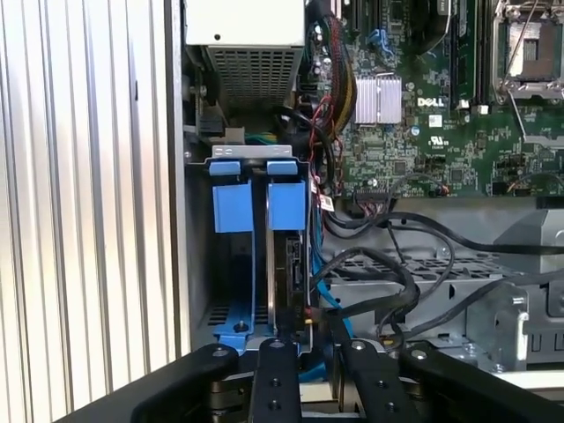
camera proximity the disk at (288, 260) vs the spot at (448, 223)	The disk at (288, 260).
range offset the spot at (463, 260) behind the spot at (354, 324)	8cm.
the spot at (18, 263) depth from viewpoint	32cm.
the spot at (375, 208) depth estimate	34cm.
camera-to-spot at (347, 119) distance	28cm.
